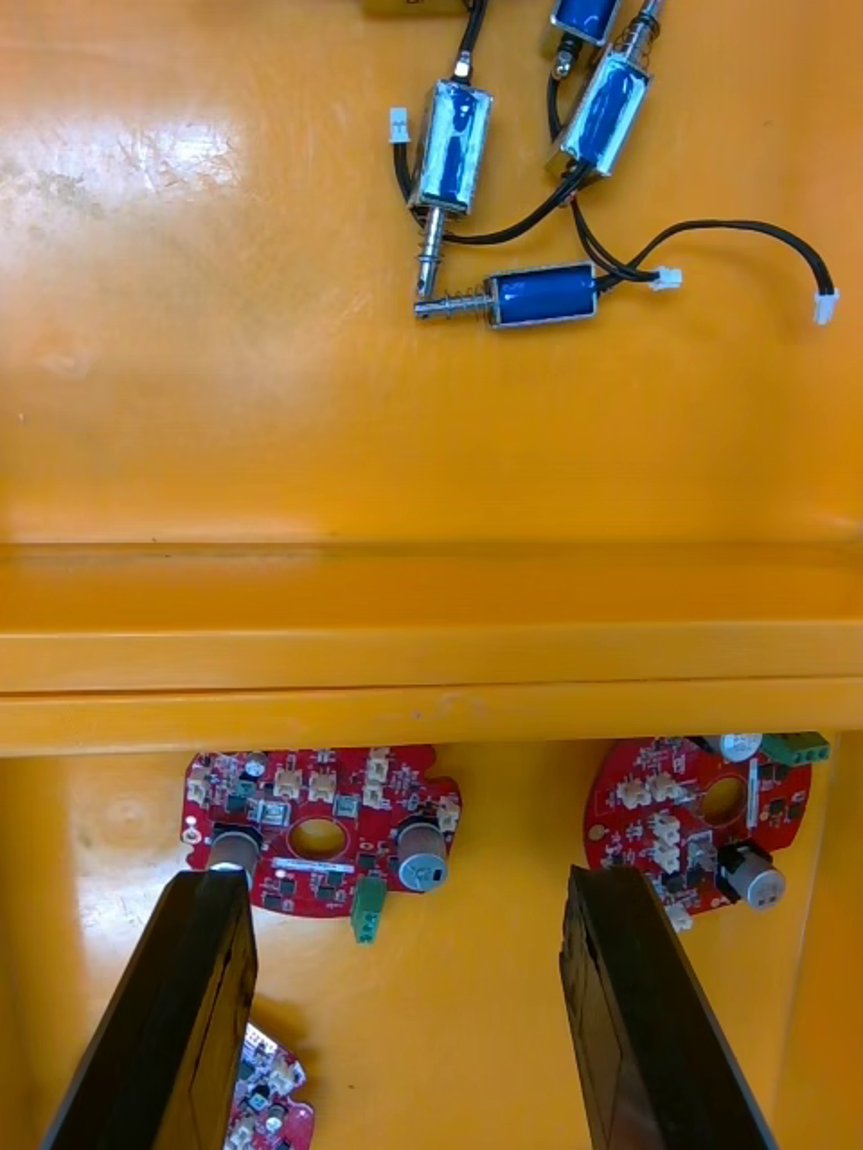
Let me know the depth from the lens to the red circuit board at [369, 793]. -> 232 mm, roughly.
